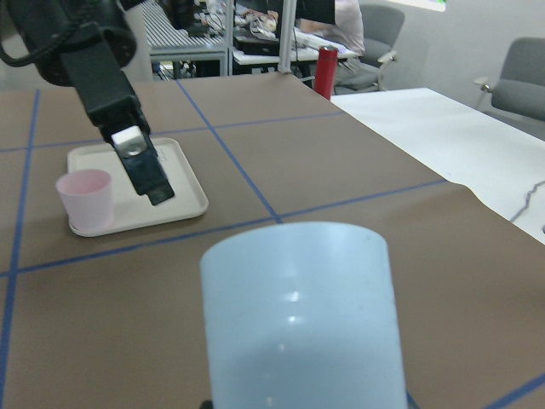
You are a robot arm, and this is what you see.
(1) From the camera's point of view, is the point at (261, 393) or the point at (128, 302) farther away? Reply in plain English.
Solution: The point at (128, 302) is the farther one.
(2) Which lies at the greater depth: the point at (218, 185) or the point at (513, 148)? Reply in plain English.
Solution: The point at (513, 148).
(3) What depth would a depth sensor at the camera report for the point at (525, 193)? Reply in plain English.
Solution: Depth: 0.914 m.
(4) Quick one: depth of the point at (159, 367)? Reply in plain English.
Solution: 0.419 m.
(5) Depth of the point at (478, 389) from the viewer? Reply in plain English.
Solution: Roughly 0.442 m.
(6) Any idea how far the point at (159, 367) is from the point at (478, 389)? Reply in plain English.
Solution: About 0.354 m, straight-line.
